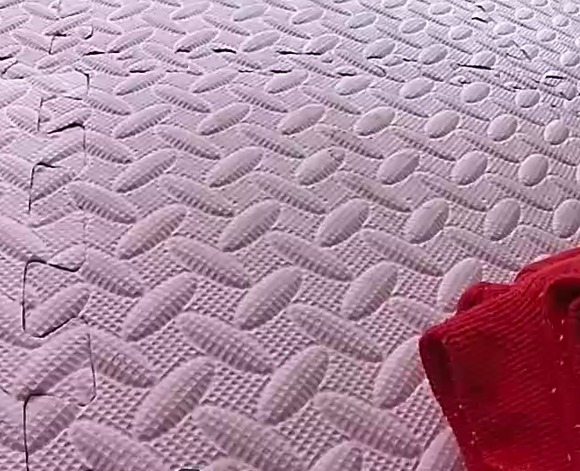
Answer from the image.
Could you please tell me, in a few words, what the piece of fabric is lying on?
On the textured foam mat
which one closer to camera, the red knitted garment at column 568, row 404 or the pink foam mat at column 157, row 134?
The red knitted garment
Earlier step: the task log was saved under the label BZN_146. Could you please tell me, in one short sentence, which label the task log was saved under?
The task log was saved under the label BZN_146.
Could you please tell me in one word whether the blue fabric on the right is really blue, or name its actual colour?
Red
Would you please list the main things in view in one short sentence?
A pale pink interlocking foam mat and a piece of red fabric are in view.
